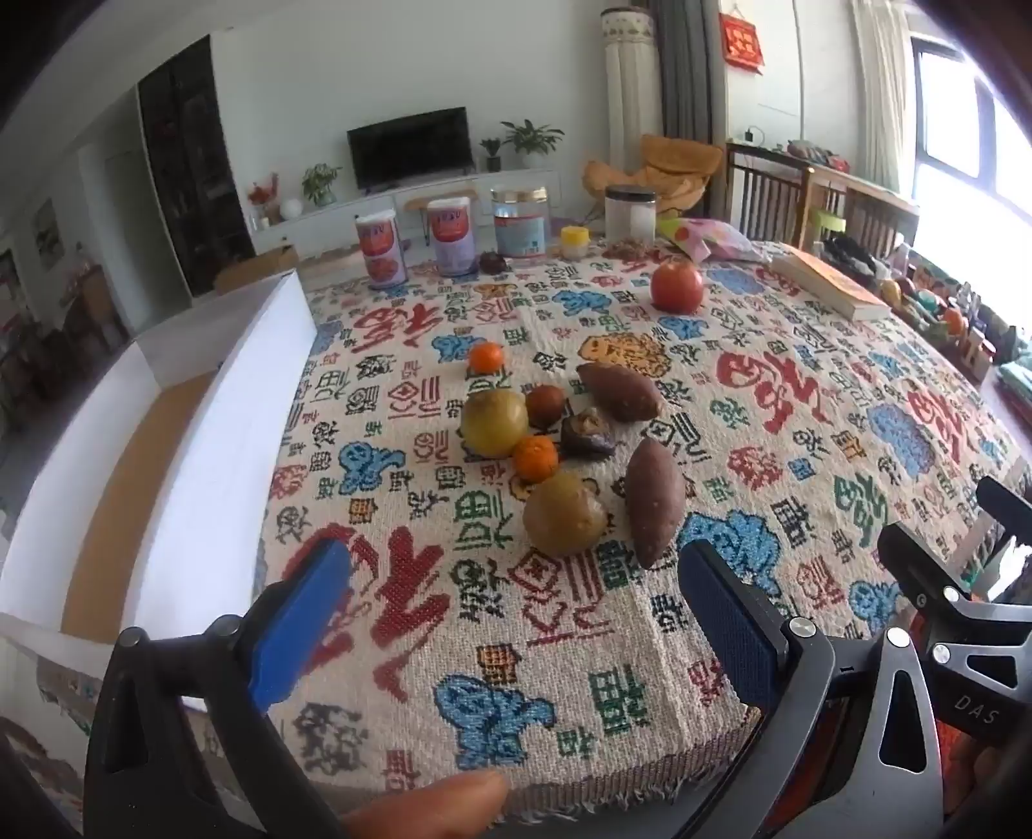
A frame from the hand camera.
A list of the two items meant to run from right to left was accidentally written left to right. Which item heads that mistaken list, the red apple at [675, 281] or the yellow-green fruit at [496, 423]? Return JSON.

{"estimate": "the yellow-green fruit"}

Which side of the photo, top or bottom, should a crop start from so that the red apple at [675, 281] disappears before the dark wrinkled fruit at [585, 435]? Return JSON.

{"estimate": "top"}

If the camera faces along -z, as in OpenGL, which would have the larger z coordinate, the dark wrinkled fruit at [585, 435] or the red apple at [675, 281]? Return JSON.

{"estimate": "the dark wrinkled fruit"}

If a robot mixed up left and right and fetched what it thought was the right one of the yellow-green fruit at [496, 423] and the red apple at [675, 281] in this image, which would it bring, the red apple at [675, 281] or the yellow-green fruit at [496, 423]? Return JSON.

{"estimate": "the yellow-green fruit"}

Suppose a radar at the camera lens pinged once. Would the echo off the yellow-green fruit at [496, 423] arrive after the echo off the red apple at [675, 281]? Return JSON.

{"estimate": "no"}

